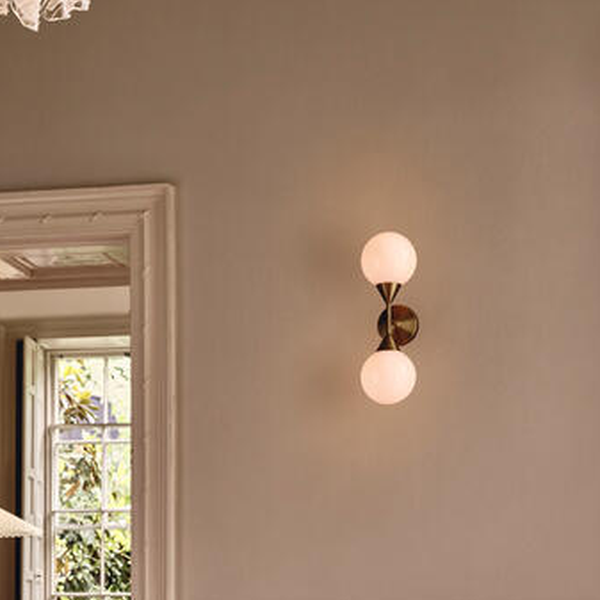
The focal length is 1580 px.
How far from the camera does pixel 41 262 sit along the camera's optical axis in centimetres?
520

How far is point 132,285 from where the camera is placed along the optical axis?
15.2 ft

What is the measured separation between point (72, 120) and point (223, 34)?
0.52 meters

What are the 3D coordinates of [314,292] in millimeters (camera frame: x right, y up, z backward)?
(41, 19, -4504)

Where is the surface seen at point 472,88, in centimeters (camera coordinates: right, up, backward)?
(48, 59, -445)

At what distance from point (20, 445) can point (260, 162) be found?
5.07 m

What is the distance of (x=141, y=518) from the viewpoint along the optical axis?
4532mm

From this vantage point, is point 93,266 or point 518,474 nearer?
point 518,474

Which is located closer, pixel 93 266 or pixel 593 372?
pixel 593 372

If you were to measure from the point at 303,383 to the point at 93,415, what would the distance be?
16.7 ft

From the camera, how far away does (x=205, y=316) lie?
4572 millimetres

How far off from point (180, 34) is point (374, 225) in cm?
83

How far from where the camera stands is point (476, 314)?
172 inches

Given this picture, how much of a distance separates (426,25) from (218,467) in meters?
1.38

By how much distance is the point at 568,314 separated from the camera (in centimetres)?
428

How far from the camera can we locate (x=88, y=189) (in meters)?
4.68

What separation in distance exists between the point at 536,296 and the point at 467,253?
9.1 inches

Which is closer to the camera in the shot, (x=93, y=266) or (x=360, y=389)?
(x=360, y=389)

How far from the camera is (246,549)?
175 inches

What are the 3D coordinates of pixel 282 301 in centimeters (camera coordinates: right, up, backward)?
(-5, -1, -452)

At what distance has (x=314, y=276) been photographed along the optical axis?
4511mm
